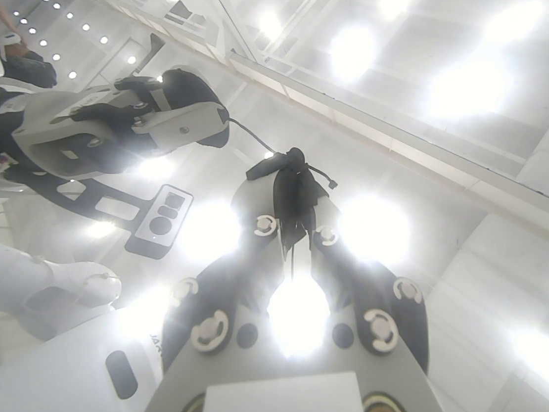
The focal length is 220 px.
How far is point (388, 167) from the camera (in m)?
4.027
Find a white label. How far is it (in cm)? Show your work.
Location: (322, 407)
Edge pixels: (204, 406), (362, 406)
Span in pixels = 362 - 204 = 158 px
Physical span ~ 3.7 cm
Distance from the camera = focal length * physical span / span in pixels = 220 * 3.7 / 158 = 5.2 cm
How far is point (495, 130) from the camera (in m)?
3.452
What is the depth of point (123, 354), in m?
0.345
